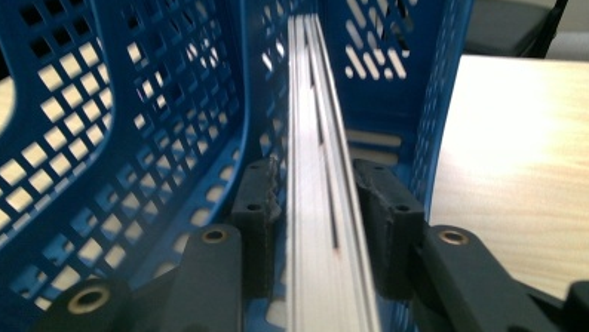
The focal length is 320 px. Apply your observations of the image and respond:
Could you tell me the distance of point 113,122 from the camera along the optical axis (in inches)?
6.90

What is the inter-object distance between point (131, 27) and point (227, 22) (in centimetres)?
9.7

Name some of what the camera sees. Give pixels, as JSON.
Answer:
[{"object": "booklet", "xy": [321, 233]}]

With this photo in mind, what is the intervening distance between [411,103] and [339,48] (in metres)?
0.075

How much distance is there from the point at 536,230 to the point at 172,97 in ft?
0.853

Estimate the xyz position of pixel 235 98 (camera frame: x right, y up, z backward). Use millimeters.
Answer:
(-56, 64, -303)

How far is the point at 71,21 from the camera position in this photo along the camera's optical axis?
22.2cm

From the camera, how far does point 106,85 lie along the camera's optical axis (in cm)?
25.9

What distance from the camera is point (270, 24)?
15.4 centimetres

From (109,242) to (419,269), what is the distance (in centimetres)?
17.9

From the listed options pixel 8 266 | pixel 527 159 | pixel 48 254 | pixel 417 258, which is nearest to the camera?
pixel 417 258

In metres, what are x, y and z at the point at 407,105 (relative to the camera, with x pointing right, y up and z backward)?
(0.094, 0.050, -0.271)

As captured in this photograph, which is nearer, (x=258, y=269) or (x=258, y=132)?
(x=258, y=269)

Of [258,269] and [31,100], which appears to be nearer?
[258,269]

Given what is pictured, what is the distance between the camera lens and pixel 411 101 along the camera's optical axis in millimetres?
268

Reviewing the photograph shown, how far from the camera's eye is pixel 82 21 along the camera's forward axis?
0.236 meters

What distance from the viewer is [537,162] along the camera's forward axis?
10.05 inches

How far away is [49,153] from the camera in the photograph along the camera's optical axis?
8.82 inches
